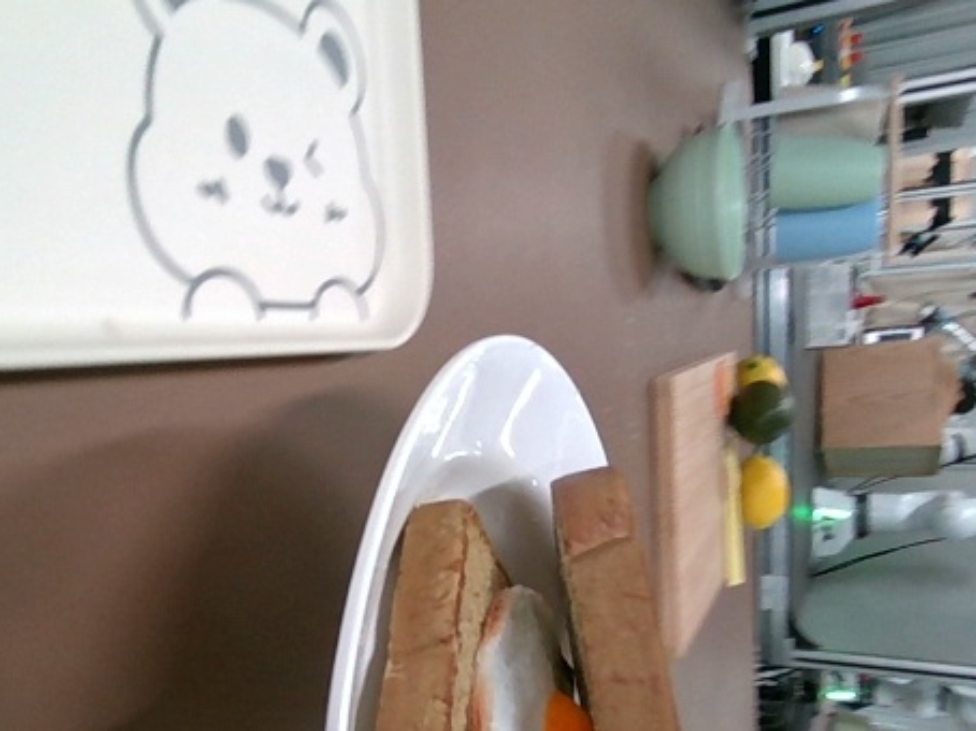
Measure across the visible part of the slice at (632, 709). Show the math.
Actual size ≈ 2.0 cm
Endpoints: (592, 717), (674, 702)
Size in pixels = √((674 - 592)² + (717 - 702)²) = 83 px
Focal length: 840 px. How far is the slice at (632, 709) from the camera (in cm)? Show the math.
Depth = focal length · actual size / size in pixels = 840 · 2.0 / 83 = 20.2 cm
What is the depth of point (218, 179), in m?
0.221
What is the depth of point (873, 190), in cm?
85.6
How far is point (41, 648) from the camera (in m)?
0.178
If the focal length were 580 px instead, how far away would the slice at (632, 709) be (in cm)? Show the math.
Depth = focal length · actual size / size in pixels = 580 · 2.0 / 83 = 14.0 cm
